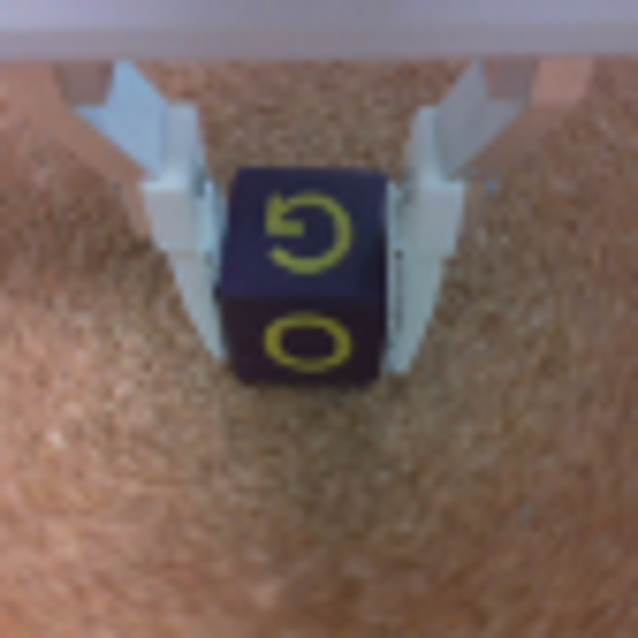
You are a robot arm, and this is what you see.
- From this vantage point, how far off is pixel [345, 505]?
Options: 12.0 in | 7.1 in | 4.2 in
- 7.1 in
- Give me the range from the camera to pixel [216, 429].
Options: 7.4 in | 4.0 in
- 7.4 in
- From this vantage point, how far off is pixel [186, 451]?
Options: 13.4 in | 4.0 in | 7.3 in | 24.6 in
- 7.3 in
- Calculate the distance from pixel [353, 391] to pixel [186, 451].
Options: 3.2 in | 0.9 in | 6.1 in | 1.7 in
- 1.7 in
- How far off is pixel [436, 535] from whoever took this picture?
Options: 6.9 in | 1.6 in | 2.7 in | 4.3 in
- 6.9 in
- Could you work out the distance between pixel [170, 307] and pixel [345, 505]?
Options: 5.7 in | 3.9 in | 2.7 in | 1.8 in
- 2.7 in
